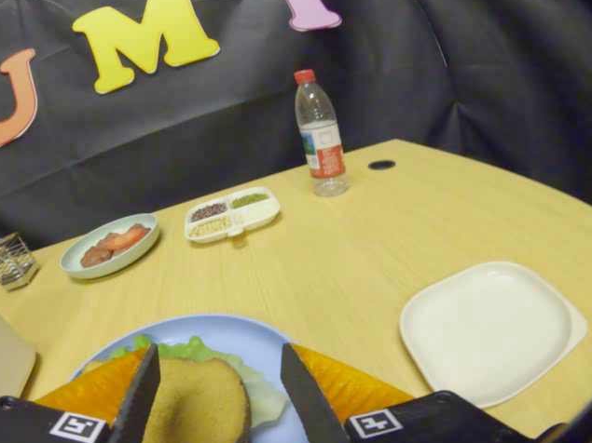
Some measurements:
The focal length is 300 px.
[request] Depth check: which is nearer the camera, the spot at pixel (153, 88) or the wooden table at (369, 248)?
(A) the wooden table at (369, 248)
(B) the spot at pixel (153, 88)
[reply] (A) the wooden table at (369, 248)
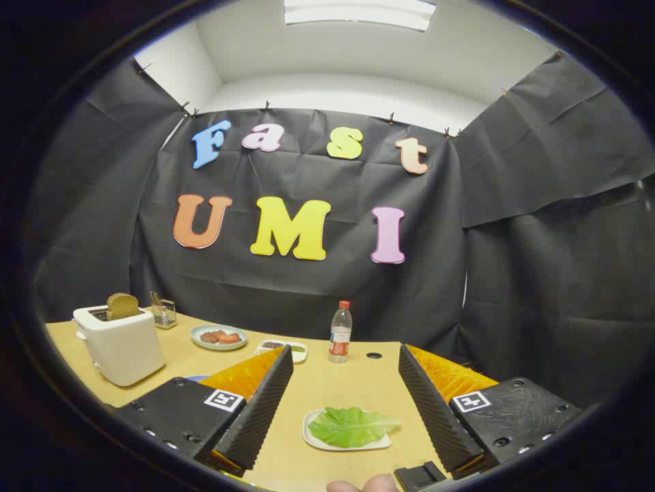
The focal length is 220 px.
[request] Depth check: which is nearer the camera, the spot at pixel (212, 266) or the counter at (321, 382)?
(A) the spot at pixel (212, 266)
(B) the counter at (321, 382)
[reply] (B) the counter at (321, 382)
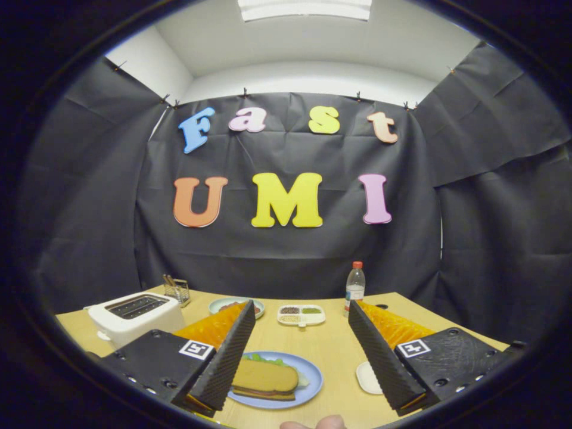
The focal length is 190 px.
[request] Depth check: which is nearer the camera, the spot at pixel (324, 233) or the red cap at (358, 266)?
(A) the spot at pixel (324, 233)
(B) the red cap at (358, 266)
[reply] (B) the red cap at (358, 266)
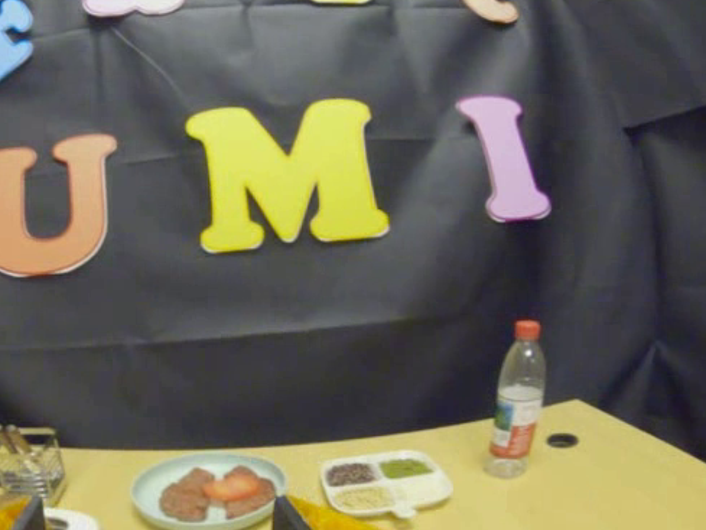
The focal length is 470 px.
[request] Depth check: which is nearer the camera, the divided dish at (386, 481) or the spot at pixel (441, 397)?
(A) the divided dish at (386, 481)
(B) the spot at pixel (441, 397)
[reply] (A) the divided dish at (386, 481)
